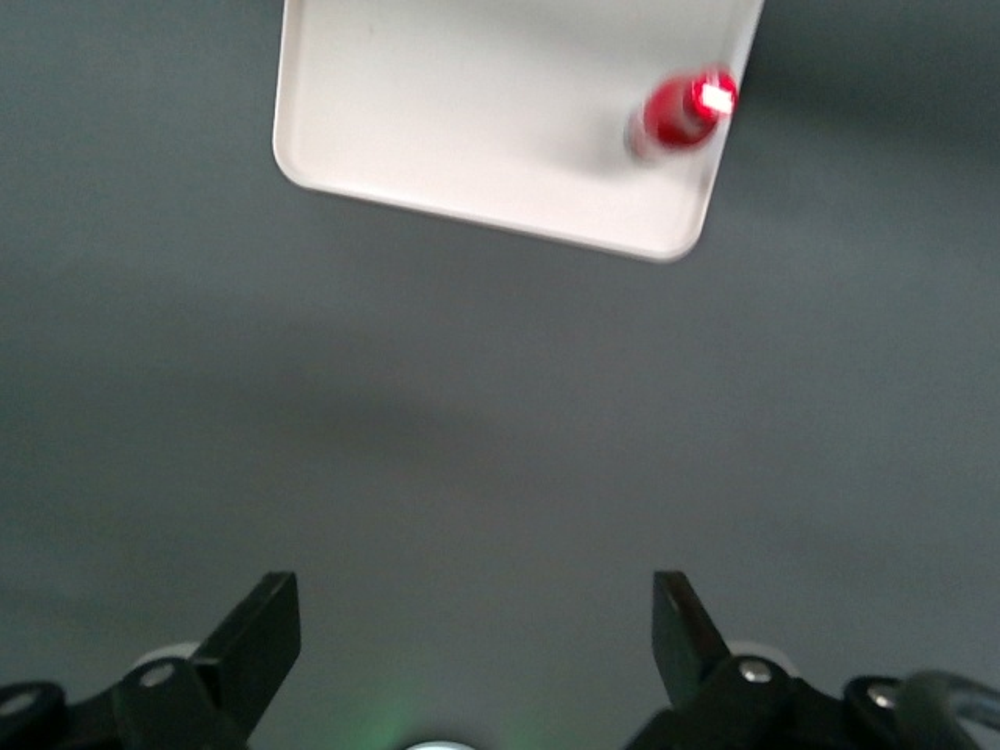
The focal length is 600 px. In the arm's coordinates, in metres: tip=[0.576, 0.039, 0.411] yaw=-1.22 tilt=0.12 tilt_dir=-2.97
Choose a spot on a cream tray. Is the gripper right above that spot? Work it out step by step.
Cream tray: pixel (469, 108)
Where the gripper would land: (507, 324)
Offset right in the picture ~ -0.026 m
Offset up in the picture ~ 0.182 m
Picture right, in the arm's axes = (cos(yaw), sin(yaw)) = (cos(-1.22), sin(-1.22)) = (0.344, -0.939)
Picture up, in the arm's axes = (-sin(yaw), cos(yaw)) = (0.939, 0.344)
Move = offset right * picture right + offset up * picture up = -0.026 * (0.344, -0.939) + 0.182 * (0.939, 0.344) = (0.162, 0.087) m
Target = tip + move = (0.576, 0.039) + (0.162, 0.087) = (0.738, 0.126) m
Length of the move = sqrt(0.162**2 + 0.087**2) = 0.184 m
Lined up (within 0.02 m)? 0.184 >= 0.02, so no
